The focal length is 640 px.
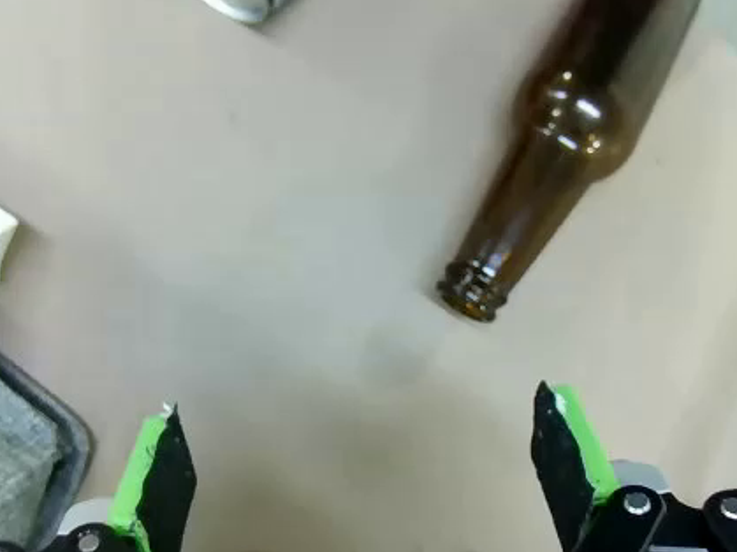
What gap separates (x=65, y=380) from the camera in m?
0.23

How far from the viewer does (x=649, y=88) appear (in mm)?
237

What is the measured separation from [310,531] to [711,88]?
0.29 m

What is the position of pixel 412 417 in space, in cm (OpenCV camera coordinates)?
(1.8, 5.7, 25.5)

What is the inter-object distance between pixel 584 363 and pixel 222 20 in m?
0.22

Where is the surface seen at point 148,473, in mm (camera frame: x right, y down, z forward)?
(-42, 38, 114)

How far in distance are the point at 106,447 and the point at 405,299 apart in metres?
0.13

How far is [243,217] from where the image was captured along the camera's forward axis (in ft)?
0.82

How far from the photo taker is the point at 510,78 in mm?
276

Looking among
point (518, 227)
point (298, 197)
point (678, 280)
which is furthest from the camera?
point (678, 280)

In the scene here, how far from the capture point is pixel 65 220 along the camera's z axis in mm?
238

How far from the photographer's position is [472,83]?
272 millimetres

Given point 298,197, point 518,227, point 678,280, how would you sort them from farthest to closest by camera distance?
point 678,280 → point 298,197 → point 518,227

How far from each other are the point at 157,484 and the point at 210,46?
19.6 cm

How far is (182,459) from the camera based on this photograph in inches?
5.27

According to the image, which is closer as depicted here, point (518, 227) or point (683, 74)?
point (518, 227)

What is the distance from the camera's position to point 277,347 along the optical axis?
0.816 ft

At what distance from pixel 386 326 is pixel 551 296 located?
0.07 meters

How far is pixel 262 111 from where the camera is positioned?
0.839 ft

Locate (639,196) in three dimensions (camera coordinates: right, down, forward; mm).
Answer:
(127, -37, 282)

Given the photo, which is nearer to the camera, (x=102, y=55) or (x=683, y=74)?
(x=102, y=55)

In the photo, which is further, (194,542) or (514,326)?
(514,326)

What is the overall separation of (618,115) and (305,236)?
0.13m
